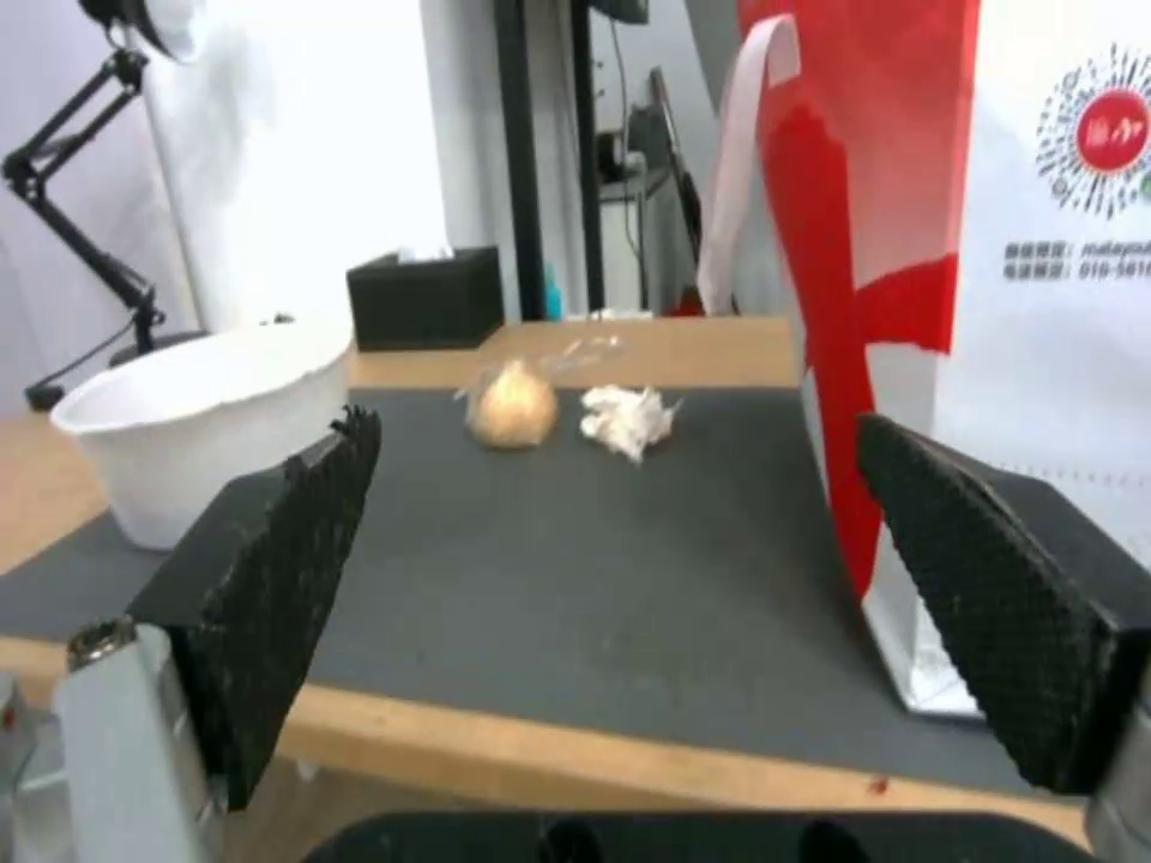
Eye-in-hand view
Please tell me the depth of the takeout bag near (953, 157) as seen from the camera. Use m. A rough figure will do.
Around 0.23 m.
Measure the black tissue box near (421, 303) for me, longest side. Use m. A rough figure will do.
Approximately 0.22 m.
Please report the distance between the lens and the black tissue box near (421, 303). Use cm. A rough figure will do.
Its depth is about 85 cm.
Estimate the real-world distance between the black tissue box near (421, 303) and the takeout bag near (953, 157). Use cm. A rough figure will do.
About 72 cm.
